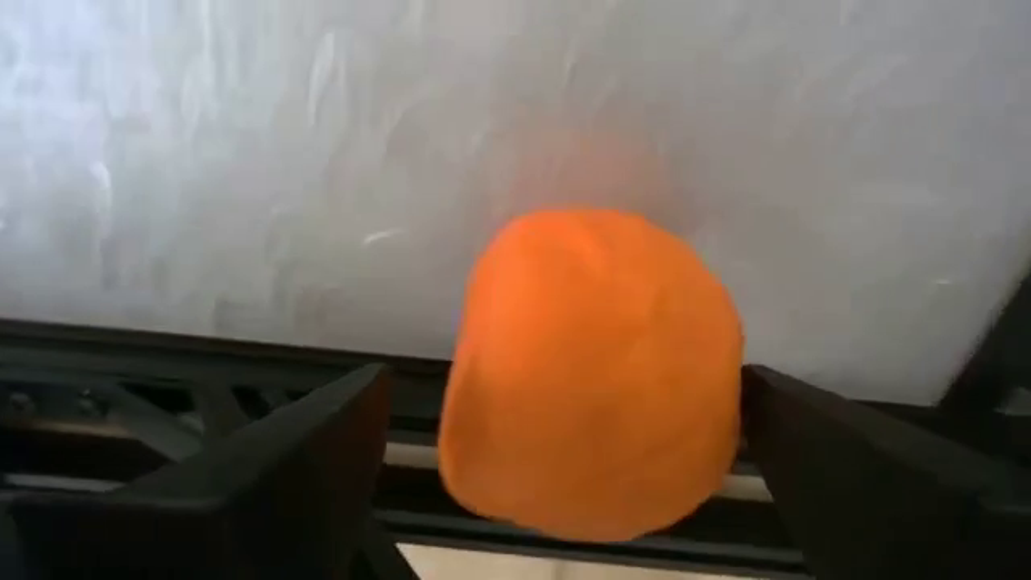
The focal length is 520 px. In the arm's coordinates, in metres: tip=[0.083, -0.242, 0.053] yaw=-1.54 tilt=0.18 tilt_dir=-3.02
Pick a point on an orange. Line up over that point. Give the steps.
Orange: pixel (595, 374)
Spot straight below the gripper: (568, 386)
Offset right in the picture: about 0.003 m
Offset up in the picture: about 0.011 m
Picture right, in the arm's axes = (cos(yaw), sin(yaw)) = (cos(-1.54), sin(-1.54)) = (0.031, -1.000)
Picture up, in the arm's axes = (-sin(yaw), cos(yaw)) = (1.000, 0.031)
Move = offset right * picture right + offset up * picture up = 0.003 * (0.031, -1.000) + 0.011 * (1.000, 0.031) = (0.011, -0.003) m
New position = tip + move = (0.083, -0.242) + (0.011, -0.003) = (0.094, -0.245) m
Distance to move = sqrt(0.011^2 + (-0.003)^2) = 0.011 m
Lined up before moving (within 0.02 m)? 0.011 < 0.02, so yes
